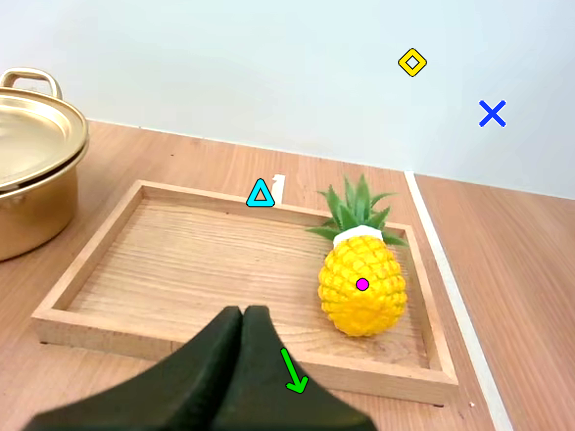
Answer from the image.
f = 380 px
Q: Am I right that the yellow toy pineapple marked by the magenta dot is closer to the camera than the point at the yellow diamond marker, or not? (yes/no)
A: yes
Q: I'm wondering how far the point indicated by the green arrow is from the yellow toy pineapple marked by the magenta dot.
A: Looks like 17.6 cm.
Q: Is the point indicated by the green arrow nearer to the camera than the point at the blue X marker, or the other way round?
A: The closer one is the point indicated by the green arrow.
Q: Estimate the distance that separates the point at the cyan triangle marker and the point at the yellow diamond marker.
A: Close to 22.2 cm.
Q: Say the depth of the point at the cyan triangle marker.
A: The point at the cyan triangle marker sits about 40.8 cm away.
